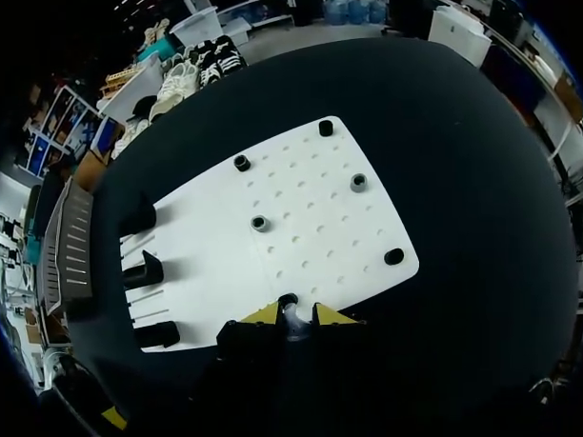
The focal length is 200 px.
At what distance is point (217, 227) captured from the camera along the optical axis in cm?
16.5

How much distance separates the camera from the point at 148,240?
0.591 feet

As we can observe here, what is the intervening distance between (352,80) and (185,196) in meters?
0.234

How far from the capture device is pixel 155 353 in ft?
0.494

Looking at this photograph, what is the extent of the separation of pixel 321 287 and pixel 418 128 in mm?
183

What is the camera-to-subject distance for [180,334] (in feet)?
0.479

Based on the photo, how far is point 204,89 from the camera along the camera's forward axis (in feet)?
0.843

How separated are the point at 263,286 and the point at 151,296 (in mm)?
131

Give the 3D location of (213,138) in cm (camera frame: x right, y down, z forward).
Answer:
(-9.1, -9.4, 20.9)

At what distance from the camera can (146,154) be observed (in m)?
0.242

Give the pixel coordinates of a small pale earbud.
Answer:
(292, 316)

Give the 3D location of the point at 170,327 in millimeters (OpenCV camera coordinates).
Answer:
(-106, 93, 133)

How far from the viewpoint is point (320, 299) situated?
0.133 m

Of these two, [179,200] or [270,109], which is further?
[270,109]

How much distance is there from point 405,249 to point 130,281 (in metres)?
0.246

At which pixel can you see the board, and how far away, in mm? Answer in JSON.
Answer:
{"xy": [304, 193], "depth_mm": 157}

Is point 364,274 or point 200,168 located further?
point 200,168

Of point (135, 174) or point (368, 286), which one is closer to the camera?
point (368, 286)

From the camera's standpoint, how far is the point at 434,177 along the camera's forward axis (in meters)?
0.146
